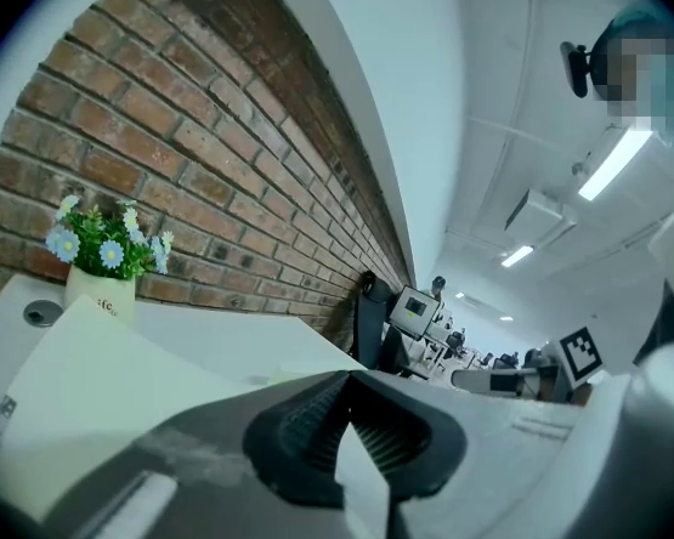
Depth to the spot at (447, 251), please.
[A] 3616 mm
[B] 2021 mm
A
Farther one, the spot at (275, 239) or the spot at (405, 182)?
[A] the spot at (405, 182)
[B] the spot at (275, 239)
A
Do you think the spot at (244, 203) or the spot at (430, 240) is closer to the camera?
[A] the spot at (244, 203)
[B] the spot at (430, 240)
A
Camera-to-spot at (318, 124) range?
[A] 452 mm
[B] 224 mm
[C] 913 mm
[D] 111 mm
A
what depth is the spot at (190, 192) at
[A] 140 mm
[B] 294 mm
B
